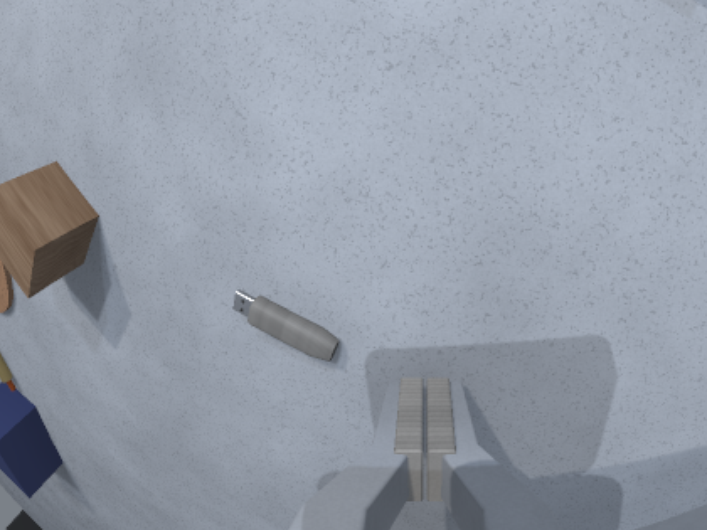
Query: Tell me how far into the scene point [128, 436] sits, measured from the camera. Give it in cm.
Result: Roughly 24.3 centimetres
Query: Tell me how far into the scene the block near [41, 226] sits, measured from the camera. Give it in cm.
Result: Roughly 14.1 centimetres
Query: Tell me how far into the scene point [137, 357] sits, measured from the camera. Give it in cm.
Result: Roughly 19.4 centimetres
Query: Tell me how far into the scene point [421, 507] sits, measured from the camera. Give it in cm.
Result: Roughly 16.9 centimetres
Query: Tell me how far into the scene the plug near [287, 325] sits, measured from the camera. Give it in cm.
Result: Roughly 13.7 centimetres
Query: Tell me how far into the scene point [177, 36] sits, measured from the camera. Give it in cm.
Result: Roughly 11.6 centimetres
